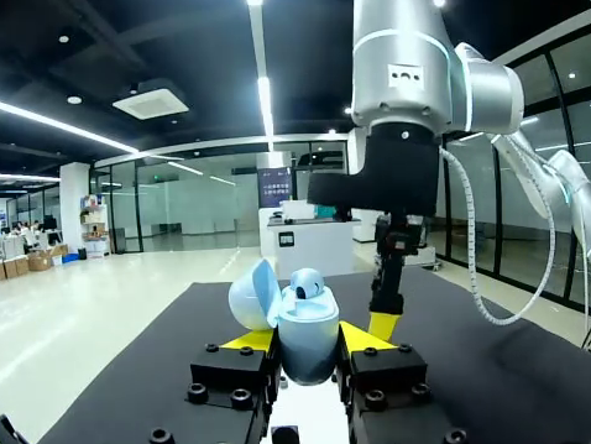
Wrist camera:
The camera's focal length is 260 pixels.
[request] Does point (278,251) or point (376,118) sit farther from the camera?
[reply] point (278,251)
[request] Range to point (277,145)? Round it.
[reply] 5.2 m
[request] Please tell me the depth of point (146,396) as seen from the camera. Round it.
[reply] 0.2 m
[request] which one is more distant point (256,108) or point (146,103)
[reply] point (256,108)
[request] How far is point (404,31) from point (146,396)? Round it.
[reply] 0.5 m
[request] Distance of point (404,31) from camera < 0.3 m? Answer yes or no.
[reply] yes
